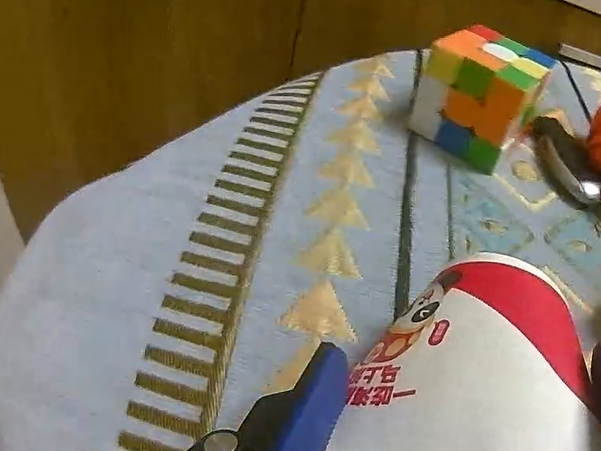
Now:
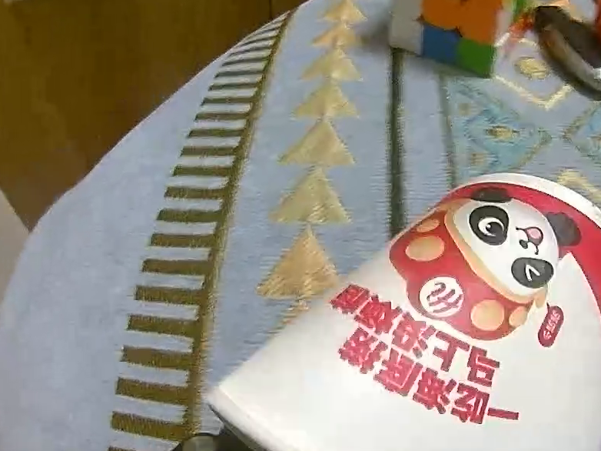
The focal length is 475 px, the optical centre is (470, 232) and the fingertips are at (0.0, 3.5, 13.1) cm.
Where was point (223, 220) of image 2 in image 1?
[251, 254]
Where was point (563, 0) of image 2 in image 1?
[560, 112]
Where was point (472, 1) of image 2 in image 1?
[489, 106]
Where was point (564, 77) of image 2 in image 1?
[552, 185]
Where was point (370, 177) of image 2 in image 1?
[381, 243]
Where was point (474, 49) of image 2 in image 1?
[483, 149]
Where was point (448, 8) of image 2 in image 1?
[467, 108]
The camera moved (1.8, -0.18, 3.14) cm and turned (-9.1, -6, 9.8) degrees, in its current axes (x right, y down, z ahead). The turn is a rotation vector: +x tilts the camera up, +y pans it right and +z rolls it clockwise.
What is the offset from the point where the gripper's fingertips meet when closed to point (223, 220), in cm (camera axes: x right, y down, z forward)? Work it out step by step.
Same point in image 1: (251, 254)
Lens distortion: too large to triangulate
Estimated depth ≈ 14.8 cm
Right of the camera ≈ -8.6 cm
Down from the camera ≈ -0.4 cm
From the fingertips = (right, down, depth) − fingertips = (-8.6, -0.4, 14.8) − (0.0, 3.5, 13.1) = (-8.6, -3.9, 1.7) cm
Would the fingertips close on that exact spot? no
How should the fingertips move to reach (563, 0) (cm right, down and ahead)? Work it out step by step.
Same point in image 1: (560, 112)
Lens distortion: too large to triangulate
Estimated depth ≈ 27.8 cm
Right of the camera ≈ 6.0 cm
Down from the camera ≈ -15.0 cm
From the fingertips = (right, down, depth) − fingertips = (6.0, -15.0, 27.8) − (0.0, 3.5, 13.1) = (6.0, -18.5, 14.7) cm
Would the fingertips close on that exact spot? no
